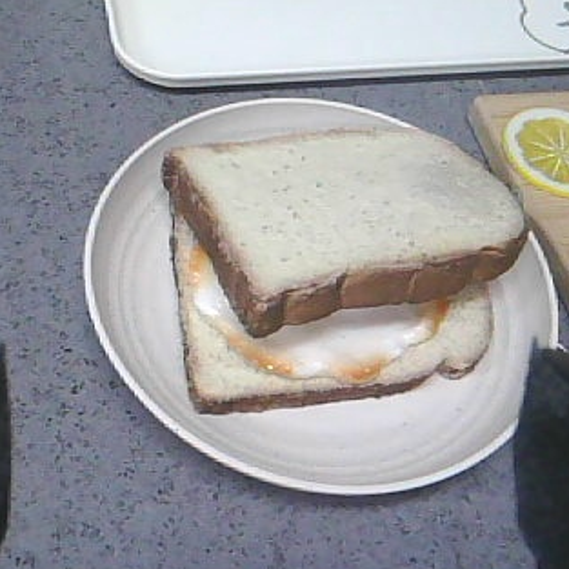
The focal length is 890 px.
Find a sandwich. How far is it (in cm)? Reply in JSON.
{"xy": [337, 253], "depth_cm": 33.7}
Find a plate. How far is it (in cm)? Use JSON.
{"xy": [413, 439], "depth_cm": 35.1}
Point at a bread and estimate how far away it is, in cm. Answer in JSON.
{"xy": [317, 224], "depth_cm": 35.2}
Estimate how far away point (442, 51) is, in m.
0.514
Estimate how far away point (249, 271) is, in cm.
32.4
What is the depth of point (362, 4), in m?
0.533
